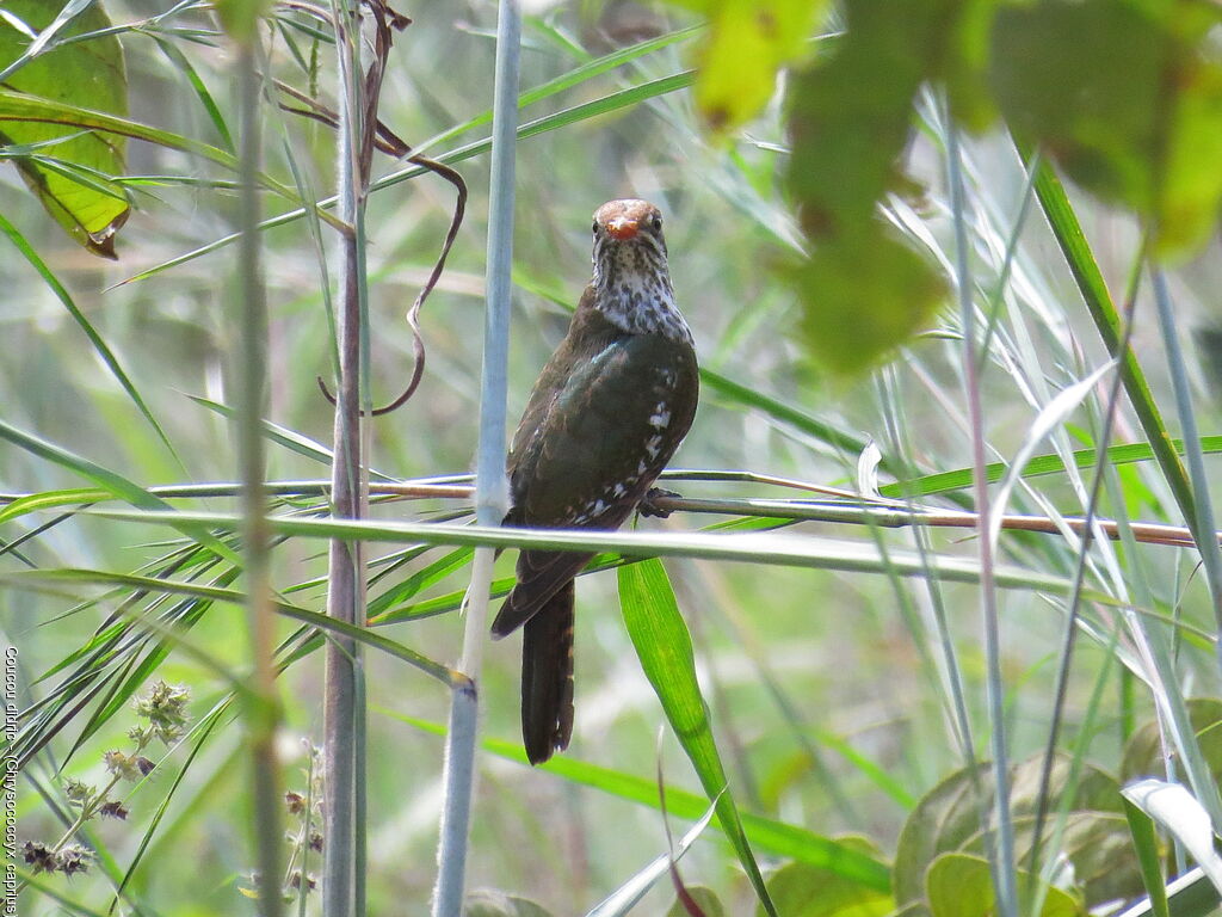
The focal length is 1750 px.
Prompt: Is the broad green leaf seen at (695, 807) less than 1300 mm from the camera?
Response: yes

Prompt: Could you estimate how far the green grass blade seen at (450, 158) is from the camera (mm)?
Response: about 613 mm

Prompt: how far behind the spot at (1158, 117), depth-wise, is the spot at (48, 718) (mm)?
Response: about 195 mm

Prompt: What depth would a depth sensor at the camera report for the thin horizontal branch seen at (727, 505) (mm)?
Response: about 643 mm

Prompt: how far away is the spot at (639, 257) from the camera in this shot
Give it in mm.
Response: about 927 mm

